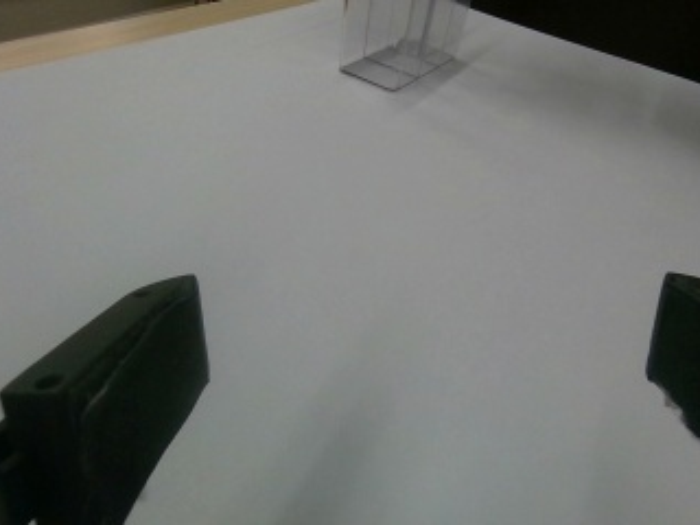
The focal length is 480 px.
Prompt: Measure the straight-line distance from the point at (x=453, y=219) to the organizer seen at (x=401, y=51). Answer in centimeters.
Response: 17.4 centimeters

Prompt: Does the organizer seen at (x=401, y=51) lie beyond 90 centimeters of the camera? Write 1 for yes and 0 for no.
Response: 0

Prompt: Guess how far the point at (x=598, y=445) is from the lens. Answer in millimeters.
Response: 184 millimeters

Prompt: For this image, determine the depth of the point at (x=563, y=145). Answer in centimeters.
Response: 36.4 centimeters

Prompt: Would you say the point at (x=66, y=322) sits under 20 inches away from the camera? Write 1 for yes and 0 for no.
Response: 1

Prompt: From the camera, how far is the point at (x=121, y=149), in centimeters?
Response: 29.1 centimeters

